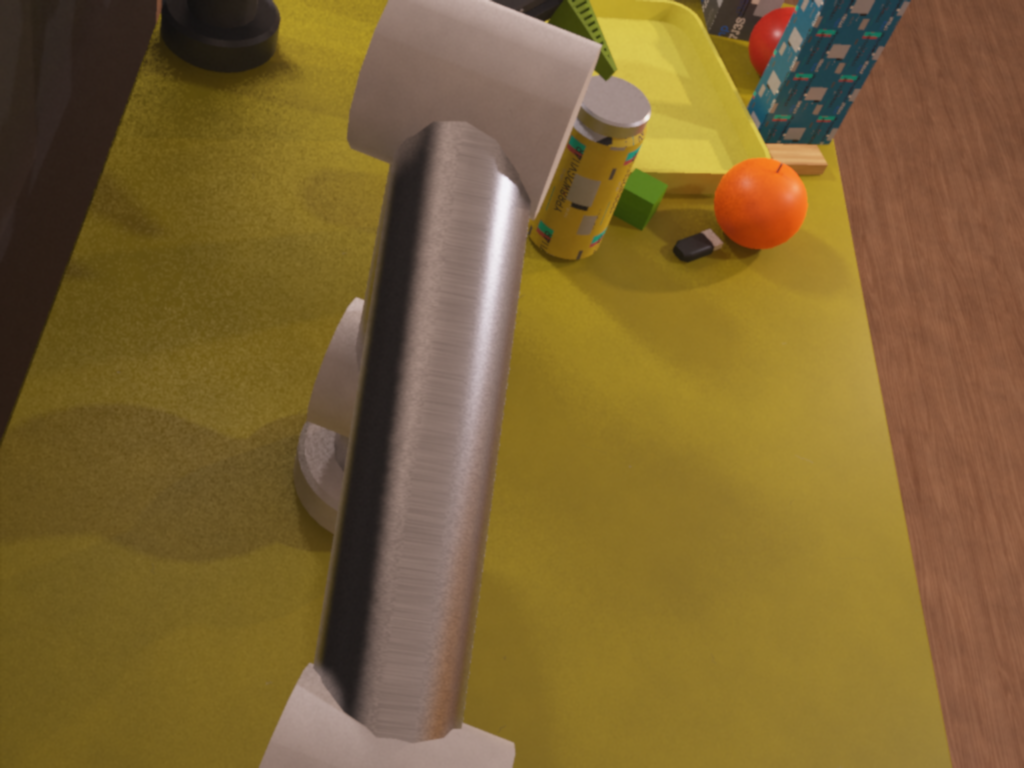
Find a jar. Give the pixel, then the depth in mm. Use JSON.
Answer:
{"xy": [592, 169], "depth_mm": 1018}

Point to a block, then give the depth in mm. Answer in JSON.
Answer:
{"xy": [799, 158], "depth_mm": 1251}

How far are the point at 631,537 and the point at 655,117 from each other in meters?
0.494

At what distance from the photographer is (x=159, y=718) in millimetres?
766

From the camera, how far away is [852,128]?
2612 millimetres

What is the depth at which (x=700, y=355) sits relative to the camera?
3.510 ft

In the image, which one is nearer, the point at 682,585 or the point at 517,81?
the point at 517,81

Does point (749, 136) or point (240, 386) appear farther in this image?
point (749, 136)

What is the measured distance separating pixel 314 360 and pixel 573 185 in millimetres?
253

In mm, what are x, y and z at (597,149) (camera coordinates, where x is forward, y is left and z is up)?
(1003, -67, 183)

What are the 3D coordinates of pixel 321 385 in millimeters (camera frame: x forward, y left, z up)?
(790, 117, -1)

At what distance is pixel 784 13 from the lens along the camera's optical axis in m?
1.304

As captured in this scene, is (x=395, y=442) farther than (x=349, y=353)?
No

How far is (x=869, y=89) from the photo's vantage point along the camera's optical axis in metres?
2.719

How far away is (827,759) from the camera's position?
0.860m

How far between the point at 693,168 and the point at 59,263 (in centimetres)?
61.2

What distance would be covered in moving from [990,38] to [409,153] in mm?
2759

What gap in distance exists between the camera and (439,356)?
1.792 feet

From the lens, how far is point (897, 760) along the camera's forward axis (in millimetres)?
873
